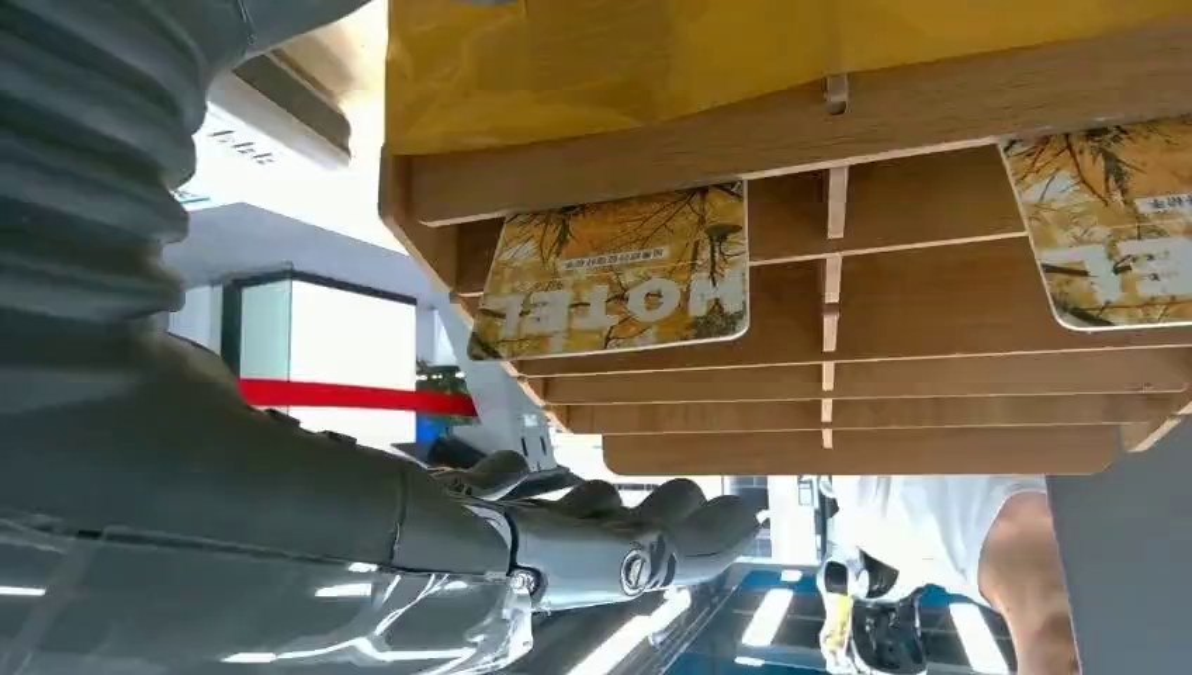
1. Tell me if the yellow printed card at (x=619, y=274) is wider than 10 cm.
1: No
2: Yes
1
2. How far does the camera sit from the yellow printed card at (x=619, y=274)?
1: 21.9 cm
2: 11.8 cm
2
